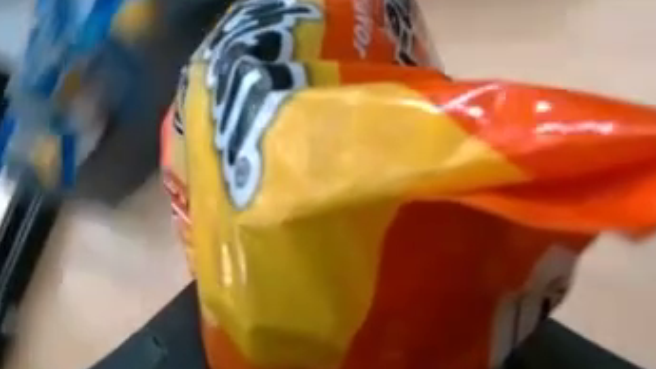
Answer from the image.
**Question:** What is the depth value of the orange packet at (386, 193) in cm?
**Answer:** 5.3

**Question:** Tell me the distance between the orange packet at (386, 193) and the point at (147, 278). Answer in cm.
**Answer:** 41.2

**Question:** Please tell me the depth of the point at (126, 132) as seen from the camera. Answer in cm.
**Answer:** 43.4

**Question:** Out of the point at (573, 52) and the point at (96, 229), which is closer in?
**Answer:** point at (573, 52)

**Question:** Estimate the true distance between the point at (86, 250) and the point at (105, 141). Answer in cm.
**Answer:** 11.9

**Question:** Along the viewing direction, how far away is the point at (147, 278) in cm?
**Answer:** 43.7

**Question:** quick q: the point at (105, 141) under 80 cm from the cam? Answer yes or no.
**Answer:** Yes

**Question:** Distance from the point at (573, 52) to the point at (594, 61) in cm?
**Answer:** 1.2

